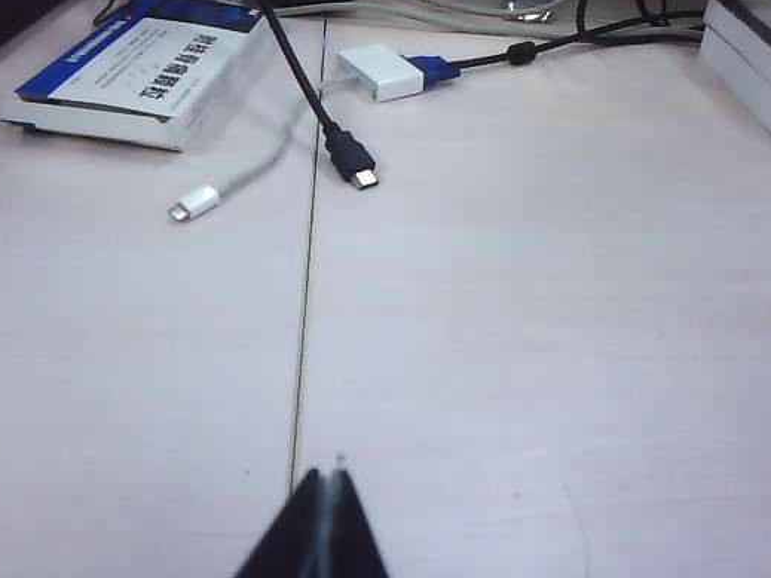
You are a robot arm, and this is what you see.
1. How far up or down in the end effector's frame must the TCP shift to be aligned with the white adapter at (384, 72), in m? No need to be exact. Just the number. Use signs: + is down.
0.06
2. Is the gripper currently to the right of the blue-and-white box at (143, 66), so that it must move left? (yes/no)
yes
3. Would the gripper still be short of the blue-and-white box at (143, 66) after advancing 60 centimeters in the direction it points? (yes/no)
no
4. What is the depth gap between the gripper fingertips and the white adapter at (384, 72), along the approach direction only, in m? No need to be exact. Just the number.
0.40
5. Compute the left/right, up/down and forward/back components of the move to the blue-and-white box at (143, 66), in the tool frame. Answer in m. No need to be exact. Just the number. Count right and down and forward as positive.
(-0.15, 0.04, 0.36)
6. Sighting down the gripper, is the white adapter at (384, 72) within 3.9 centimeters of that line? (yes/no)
no
